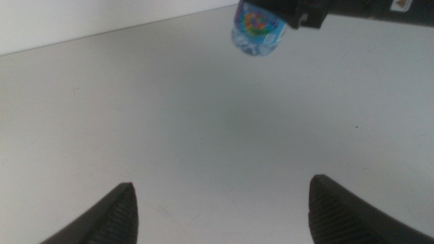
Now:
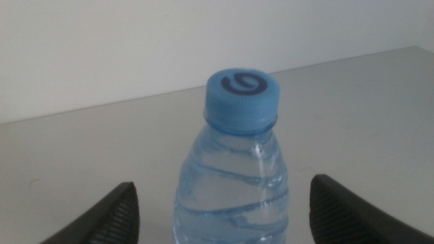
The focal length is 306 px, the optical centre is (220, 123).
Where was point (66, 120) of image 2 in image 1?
[84, 46]
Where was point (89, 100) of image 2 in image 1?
[98, 29]
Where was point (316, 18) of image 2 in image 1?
out of view
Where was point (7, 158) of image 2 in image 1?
[50, 76]
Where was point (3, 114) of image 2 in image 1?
[36, 42]
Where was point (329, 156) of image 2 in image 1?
[274, 75]
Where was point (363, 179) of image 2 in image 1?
[293, 91]
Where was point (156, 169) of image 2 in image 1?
[154, 84]
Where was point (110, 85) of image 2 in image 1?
[113, 17]
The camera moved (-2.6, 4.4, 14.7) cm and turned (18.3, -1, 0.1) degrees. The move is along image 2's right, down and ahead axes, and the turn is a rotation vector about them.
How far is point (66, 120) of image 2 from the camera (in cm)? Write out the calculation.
Match in image 1: (84, 46)
Lens distortion: small
With the camera's turn undone = (84, 46) rotated by (-18.3, 1, -0.1) degrees = (94, 146)
Parallax in x = 94 - 66 = 28 px
Pixels from centre = 94 - 220 = -126 px
Depth = (focal length × move right - pixels from centre × move ahead) / parallax = (306 × (-2.6) - (-126) × 14.7) / 28 = (-795.6 - (-1852.2)) / 28 = 1056.6 / 28 = 37.7 cm
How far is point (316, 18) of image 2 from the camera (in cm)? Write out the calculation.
Match in image 1: out of view, so can't triangulate
Depth ≈ 49.4 cm
